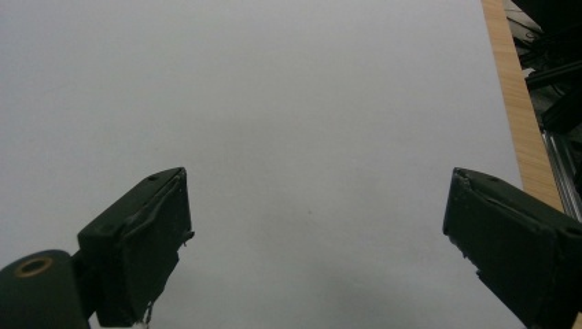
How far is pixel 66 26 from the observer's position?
0.216m

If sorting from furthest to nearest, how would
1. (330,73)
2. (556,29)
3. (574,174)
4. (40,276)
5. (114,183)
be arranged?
(556,29) > (574,174) > (330,73) > (114,183) > (40,276)

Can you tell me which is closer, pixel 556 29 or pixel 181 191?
pixel 181 191

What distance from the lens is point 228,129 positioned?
176 mm

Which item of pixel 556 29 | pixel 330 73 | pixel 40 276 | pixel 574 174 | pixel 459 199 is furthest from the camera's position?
pixel 556 29

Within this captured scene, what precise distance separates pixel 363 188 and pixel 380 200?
0.037 ft

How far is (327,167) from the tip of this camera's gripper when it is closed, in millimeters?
57

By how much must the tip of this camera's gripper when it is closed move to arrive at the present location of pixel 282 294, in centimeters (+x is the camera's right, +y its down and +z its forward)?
(-1.2, 4.9, 1.5)

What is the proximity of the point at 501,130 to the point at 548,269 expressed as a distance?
0.174m

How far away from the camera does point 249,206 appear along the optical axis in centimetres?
15.0

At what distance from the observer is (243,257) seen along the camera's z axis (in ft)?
0.442

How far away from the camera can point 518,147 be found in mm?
210

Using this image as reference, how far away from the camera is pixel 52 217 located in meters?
0.136

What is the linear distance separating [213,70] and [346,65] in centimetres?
9.7

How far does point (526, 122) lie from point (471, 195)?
0.202 m

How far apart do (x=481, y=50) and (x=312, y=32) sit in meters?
0.149

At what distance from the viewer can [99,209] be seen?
141 millimetres

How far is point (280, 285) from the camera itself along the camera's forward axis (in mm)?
130

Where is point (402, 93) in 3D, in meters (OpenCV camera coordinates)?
(0.080, -0.050, 0.212)

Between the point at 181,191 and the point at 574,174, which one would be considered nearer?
the point at 181,191

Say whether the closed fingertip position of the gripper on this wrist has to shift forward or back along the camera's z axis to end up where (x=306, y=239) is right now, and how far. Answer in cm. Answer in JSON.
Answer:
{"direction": "forward", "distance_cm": 3.1}

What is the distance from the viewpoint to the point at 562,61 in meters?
1.311

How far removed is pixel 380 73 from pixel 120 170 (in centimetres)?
18.4

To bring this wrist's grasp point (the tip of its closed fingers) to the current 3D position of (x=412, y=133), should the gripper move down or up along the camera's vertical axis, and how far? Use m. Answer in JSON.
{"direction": "up", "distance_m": 0.026}

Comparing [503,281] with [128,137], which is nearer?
[503,281]

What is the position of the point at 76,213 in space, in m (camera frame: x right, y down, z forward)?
(-0.100, 0.023, 0.139)

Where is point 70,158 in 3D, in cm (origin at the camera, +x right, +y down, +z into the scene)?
(-11.5, -0.3, 15.5)
